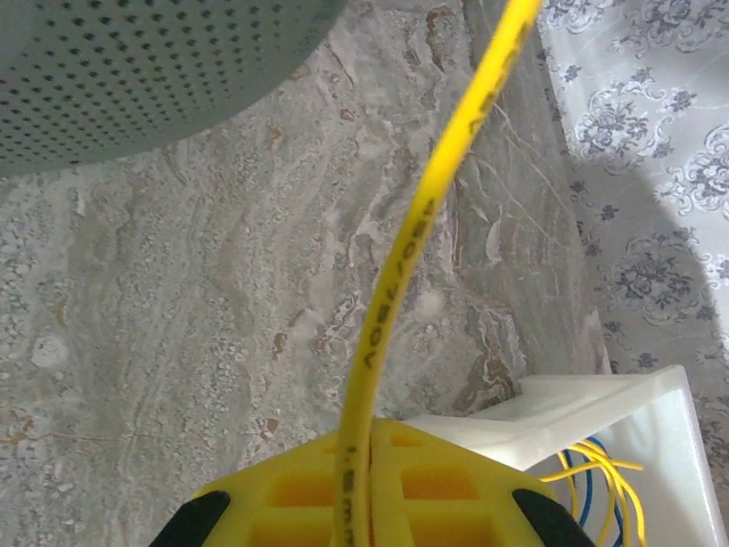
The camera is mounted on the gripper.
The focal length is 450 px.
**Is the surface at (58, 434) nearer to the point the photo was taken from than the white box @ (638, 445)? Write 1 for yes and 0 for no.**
1

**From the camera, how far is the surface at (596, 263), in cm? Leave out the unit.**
35.7

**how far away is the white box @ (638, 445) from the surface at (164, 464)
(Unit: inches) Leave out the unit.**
9.3

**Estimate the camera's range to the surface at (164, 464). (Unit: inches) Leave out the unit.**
6.4

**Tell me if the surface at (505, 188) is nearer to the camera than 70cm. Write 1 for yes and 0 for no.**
1

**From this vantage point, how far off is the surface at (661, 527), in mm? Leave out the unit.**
231

